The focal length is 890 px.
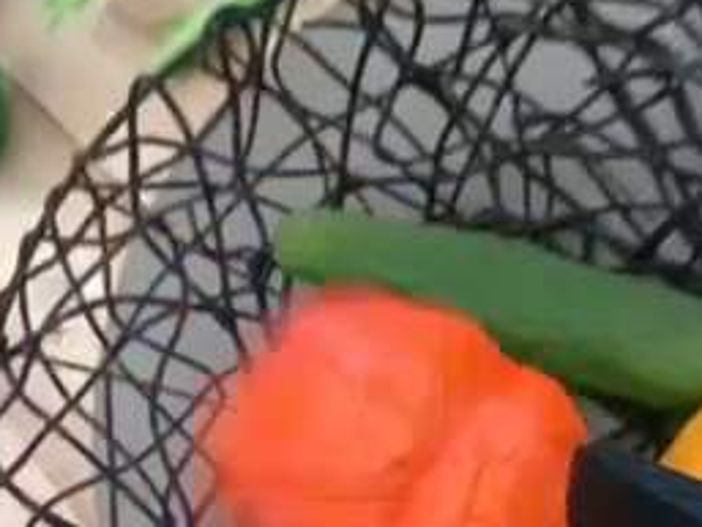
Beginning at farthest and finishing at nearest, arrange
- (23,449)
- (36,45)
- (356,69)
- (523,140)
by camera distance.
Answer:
(36,45) → (23,449) → (356,69) → (523,140)

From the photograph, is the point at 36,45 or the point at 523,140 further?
the point at 36,45

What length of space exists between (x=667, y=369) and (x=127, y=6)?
34.7 centimetres

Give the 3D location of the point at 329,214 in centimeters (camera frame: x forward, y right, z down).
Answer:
(33.6, -1.0, -1.8)

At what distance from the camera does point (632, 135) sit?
0.317 meters

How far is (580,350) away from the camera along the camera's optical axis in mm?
295

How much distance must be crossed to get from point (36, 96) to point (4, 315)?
23.0 centimetres

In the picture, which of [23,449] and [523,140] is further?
[23,449]

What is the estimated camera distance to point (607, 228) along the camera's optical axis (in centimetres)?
33.0

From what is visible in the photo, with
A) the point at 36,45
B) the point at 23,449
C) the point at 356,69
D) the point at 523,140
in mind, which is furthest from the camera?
the point at 36,45

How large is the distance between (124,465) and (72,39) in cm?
25.3

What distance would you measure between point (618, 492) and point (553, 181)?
0.246 meters

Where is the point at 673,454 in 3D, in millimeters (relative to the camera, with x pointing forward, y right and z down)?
(253, 84, 52)

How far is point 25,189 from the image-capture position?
49.0cm

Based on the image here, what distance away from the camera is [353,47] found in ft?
1.341

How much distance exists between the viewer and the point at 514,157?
1.100 feet

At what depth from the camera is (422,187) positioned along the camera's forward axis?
0.358m

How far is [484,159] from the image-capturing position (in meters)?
0.344

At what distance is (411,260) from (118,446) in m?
0.150

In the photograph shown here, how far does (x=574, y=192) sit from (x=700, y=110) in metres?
0.049

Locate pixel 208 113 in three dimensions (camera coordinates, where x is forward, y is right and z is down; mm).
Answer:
(438, -71, -74)

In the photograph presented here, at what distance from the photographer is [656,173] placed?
1.034ft

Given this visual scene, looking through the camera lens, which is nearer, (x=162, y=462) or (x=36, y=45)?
(x=162, y=462)
